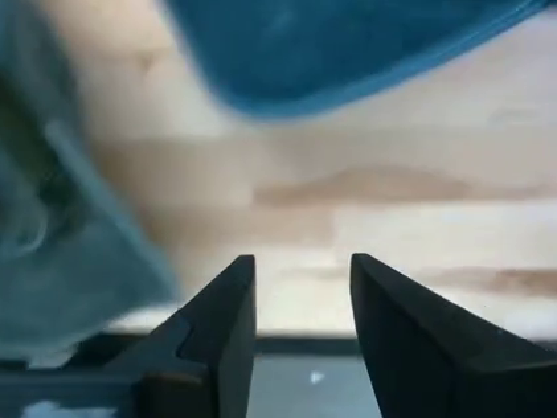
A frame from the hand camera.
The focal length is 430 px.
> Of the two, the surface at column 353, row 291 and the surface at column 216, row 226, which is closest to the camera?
surface at column 353, row 291
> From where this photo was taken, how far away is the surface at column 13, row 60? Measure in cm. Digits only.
18.0
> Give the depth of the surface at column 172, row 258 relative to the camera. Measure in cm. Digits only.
27.7
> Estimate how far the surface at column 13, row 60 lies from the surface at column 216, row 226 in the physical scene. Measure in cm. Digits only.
13.4
